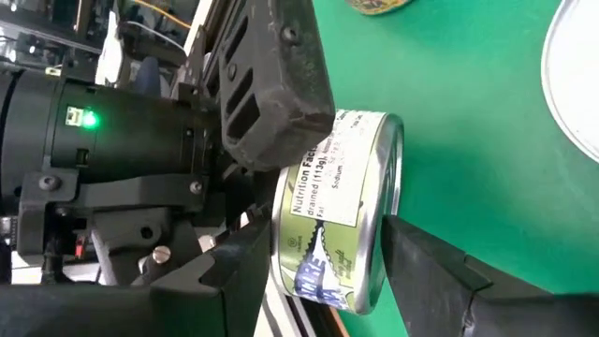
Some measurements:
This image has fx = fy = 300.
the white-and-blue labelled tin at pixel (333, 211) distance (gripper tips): 1.3 cm
